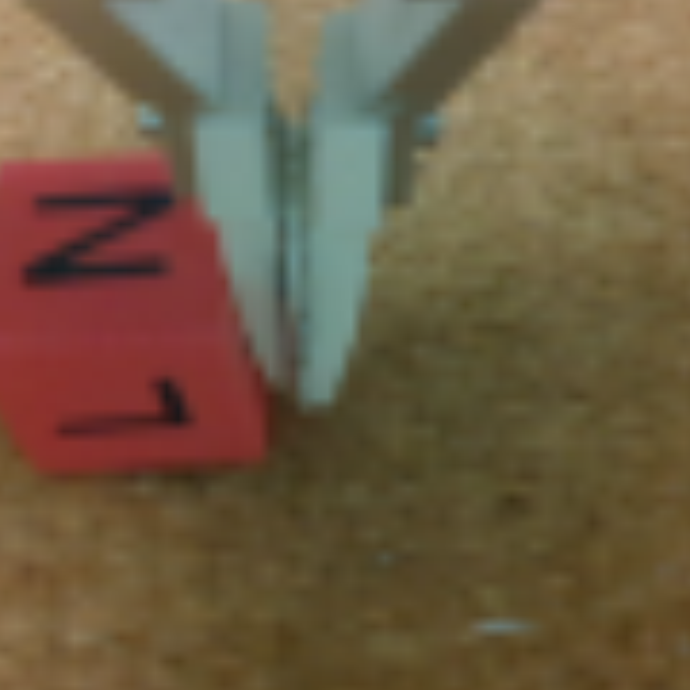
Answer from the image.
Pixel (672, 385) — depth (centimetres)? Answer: 19.1 centimetres.
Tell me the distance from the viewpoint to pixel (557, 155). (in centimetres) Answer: 22.0 centimetres.
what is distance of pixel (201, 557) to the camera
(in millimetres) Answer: 173 millimetres.
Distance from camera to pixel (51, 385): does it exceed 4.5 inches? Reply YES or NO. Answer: YES.
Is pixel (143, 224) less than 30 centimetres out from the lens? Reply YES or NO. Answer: YES.
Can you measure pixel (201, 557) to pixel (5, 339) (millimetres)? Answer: 44 millimetres.
